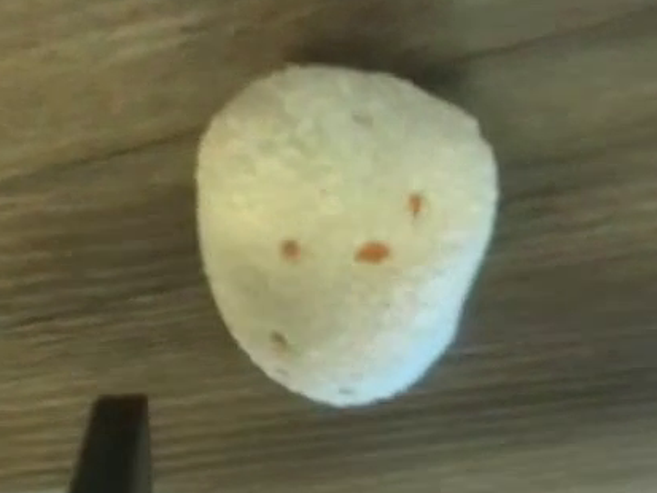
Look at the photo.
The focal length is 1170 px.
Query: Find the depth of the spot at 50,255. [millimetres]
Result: 195
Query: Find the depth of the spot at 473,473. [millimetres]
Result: 233
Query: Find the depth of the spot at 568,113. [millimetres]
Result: 177
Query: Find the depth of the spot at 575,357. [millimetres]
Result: 210
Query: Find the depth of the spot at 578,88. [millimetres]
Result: 174
